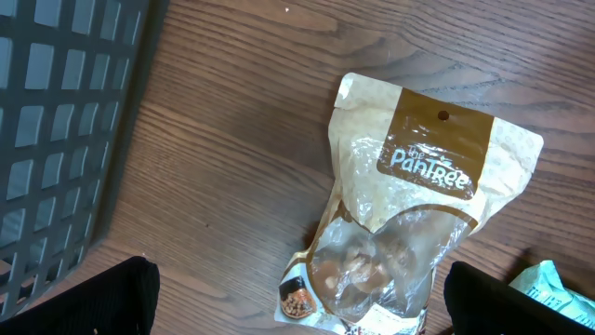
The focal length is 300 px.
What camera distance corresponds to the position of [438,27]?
0.233 metres

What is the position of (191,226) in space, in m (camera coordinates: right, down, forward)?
(-0.111, 0.060, 0.310)

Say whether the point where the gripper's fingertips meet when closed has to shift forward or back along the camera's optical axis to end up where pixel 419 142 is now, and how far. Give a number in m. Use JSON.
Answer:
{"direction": "forward", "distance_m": 0.118}

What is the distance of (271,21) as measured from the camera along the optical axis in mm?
256

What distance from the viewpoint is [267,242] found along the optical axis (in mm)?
296

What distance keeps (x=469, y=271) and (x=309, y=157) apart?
0.640ft

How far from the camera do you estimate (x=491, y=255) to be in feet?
0.837

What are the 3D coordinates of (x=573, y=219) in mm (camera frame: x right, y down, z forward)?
(218, 40, 238)

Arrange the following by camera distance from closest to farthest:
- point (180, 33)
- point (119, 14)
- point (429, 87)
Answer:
point (119, 14)
point (429, 87)
point (180, 33)

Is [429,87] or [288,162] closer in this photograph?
[429,87]

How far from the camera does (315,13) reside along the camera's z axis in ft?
0.815

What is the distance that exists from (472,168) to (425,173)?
0.102 ft

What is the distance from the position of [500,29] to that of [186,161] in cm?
28.9

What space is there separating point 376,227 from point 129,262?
7.41 inches

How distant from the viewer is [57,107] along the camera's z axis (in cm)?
18.7

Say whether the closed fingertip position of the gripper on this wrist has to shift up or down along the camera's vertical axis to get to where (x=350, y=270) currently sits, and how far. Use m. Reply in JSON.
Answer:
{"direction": "down", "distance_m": 0.049}

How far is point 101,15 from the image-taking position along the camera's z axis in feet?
0.629

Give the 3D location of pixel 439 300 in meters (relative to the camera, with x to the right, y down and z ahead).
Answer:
(0.127, 0.120, 0.272)

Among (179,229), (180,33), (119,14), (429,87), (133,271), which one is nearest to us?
(133,271)

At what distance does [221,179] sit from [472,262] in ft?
0.783

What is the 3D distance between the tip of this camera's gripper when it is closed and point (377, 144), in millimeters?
147

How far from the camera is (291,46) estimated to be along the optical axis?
25.7 cm

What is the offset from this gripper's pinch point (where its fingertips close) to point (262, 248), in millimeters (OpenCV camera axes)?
(-35, 46, 203)

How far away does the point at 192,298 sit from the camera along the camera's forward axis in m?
0.327

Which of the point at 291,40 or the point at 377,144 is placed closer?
the point at 377,144

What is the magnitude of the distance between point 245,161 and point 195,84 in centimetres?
8.5

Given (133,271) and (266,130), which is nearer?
(133,271)
